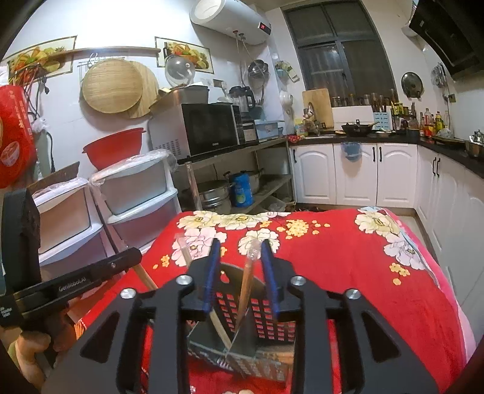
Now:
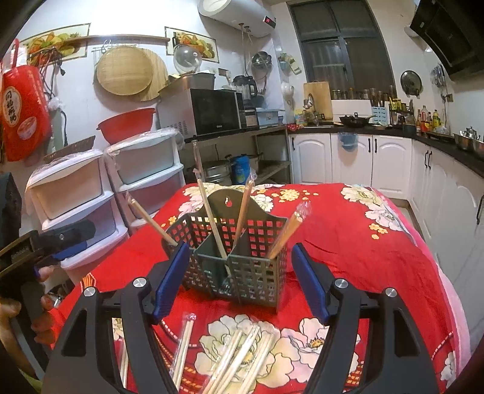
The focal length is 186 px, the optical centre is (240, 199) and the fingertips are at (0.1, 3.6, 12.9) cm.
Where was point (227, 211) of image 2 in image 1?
[224, 286]
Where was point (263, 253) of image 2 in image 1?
[271, 334]
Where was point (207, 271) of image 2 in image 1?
[205, 353]
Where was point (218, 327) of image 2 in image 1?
out of view
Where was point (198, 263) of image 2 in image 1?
[194, 351]
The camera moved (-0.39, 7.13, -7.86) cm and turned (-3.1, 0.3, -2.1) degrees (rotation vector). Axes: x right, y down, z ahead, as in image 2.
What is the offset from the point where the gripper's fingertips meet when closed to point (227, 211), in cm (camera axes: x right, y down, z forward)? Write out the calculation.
Same point in image 1: (224, 286)
Lens distortion: too large to triangulate
Estimated depth: about 28.1 cm
Right of the camera = (x - centre x) * depth / focal length = (227 - 240) * 28.1 / 186 = -2.0 cm
Down from the camera = (y - centre y) * depth / focal length = (211 - 199) * 28.1 / 186 = 1.8 cm
Offset = (right, down, depth) - fingertips = (-2.0, 1.8, 28.1) - (0.1, 3.6, 12.9) = (-2.1, -1.8, 15.2) cm
Would closing now pinch that exact spot? no
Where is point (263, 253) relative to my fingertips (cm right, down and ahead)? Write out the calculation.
Same point in image 1: (271, 334)
Lens distortion: too large to triangulate
Estimated depth: about 28.7 cm
Right of the camera: about 3.7 cm
Down from the camera: about 8.7 cm
Offset = (right, down, depth) - fingertips = (3.7, 8.7, 28.7) - (0.1, 3.6, 12.9) = (3.6, 5.1, 15.8) cm
Would closing now pinch that exact spot? no
